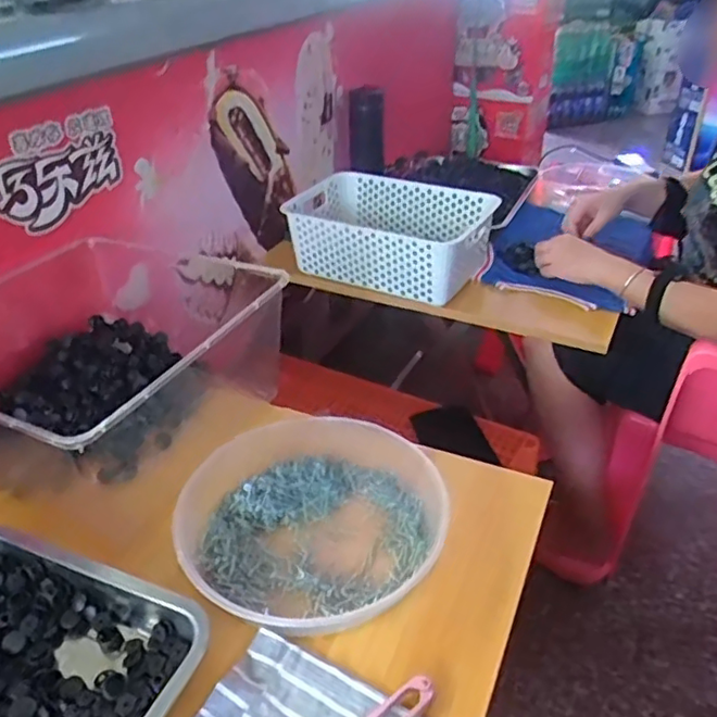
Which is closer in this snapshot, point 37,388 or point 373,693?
point 373,693

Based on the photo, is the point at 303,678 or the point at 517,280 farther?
the point at 517,280

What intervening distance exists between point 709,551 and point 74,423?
3.757 feet

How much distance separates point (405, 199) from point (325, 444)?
59.8cm

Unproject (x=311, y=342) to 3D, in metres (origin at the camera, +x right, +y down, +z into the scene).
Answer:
(-0.122, -0.041, 1.672)

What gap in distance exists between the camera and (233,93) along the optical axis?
95.5 centimetres

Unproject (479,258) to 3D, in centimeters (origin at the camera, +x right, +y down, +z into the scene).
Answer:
(19.6, -16.3, 104.7)

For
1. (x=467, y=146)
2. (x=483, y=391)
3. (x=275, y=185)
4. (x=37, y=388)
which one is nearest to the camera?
(x=37, y=388)

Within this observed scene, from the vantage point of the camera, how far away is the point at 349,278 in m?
1.017

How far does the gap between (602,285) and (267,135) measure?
583 millimetres

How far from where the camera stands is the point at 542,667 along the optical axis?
102.5cm

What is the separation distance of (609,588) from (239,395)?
0.774m

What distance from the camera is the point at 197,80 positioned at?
2.827 ft

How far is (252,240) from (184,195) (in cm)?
19.3

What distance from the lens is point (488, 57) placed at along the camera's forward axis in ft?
5.257

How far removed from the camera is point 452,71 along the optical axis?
1.667 meters

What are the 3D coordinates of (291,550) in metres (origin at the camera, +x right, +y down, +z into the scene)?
(-0.057, 0.164, 0.553)

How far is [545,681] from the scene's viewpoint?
3.308ft

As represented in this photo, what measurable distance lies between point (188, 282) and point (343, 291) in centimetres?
24.2

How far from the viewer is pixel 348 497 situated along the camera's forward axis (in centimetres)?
60.1

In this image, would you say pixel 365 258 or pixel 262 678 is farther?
pixel 365 258

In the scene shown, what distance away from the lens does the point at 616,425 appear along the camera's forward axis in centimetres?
105.1

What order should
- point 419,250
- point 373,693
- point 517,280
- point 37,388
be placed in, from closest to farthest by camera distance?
point 373,693
point 37,388
point 419,250
point 517,280
